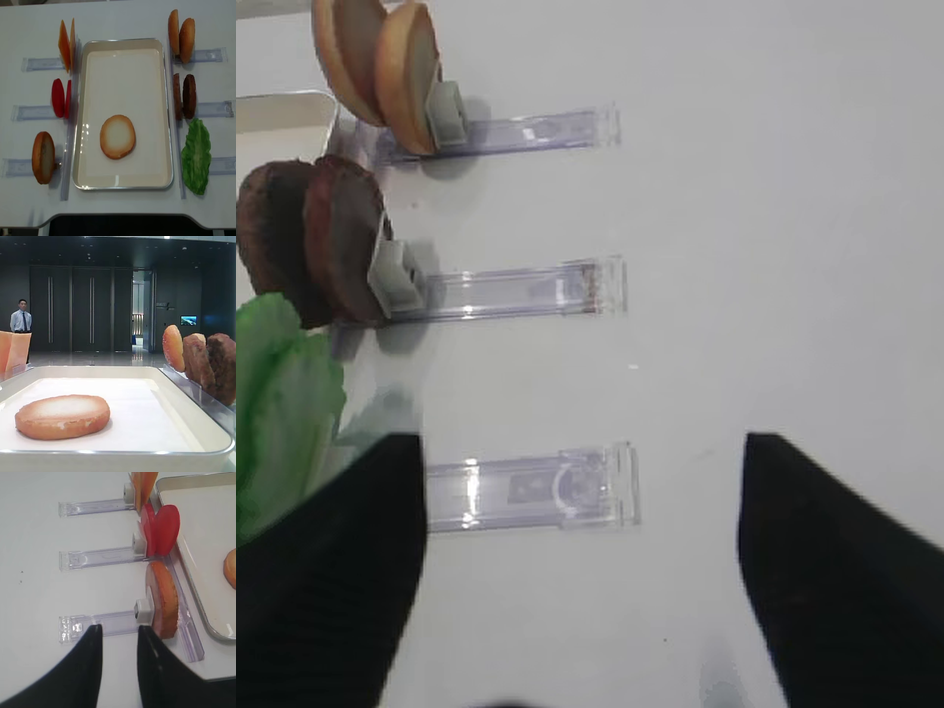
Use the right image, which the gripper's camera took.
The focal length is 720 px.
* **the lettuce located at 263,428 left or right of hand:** left
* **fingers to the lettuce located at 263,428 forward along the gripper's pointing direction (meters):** 0.130
